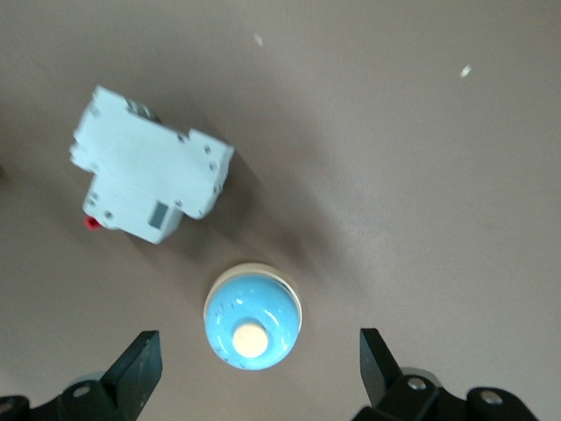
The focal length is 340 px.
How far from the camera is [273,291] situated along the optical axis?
20.2 cm

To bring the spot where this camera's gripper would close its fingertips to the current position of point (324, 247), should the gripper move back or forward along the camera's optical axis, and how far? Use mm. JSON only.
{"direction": "forward", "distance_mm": 58}

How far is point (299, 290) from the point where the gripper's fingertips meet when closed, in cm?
6.8

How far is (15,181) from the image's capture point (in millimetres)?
214

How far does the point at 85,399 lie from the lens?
0.10 meters

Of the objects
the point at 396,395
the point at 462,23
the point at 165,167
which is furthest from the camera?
the point at 462,23

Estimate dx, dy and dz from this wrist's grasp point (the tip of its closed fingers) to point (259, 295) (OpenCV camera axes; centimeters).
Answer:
(-0.2, -1.1, 3.4)

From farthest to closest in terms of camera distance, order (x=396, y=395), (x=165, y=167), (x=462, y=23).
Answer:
(x=462, y=23), (x=165, y=167), (x=396, y=395)

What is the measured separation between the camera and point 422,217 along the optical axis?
0.718 ft

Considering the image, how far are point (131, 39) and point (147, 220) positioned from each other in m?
0.11

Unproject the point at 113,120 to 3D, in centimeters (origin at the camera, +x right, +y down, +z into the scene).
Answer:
(-8.8, -4.8, 17.6)

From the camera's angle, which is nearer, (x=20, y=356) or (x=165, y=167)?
(x=165, y=167)

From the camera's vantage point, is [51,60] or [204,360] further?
[204,360]

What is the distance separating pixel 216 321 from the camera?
19.6 cm

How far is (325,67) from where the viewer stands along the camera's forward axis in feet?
0.67

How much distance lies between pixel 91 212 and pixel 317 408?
0.652 feet

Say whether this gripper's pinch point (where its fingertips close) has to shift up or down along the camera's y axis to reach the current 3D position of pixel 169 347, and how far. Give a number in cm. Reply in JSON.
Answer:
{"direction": "down", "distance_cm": 3.4}

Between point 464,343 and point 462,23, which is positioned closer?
point 462,23

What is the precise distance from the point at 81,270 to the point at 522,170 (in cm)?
29.5

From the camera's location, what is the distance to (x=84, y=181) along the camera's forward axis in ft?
0.70

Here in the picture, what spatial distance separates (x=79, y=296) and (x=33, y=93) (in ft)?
0.43

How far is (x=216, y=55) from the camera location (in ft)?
0.66

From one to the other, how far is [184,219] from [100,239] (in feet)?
0.19

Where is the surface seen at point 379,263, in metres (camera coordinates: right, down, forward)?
(0.064, 0.034, 0.224)

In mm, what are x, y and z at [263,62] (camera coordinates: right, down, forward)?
(-12, -90, 203)

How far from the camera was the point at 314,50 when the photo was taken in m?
0.20

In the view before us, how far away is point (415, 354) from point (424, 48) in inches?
7.88
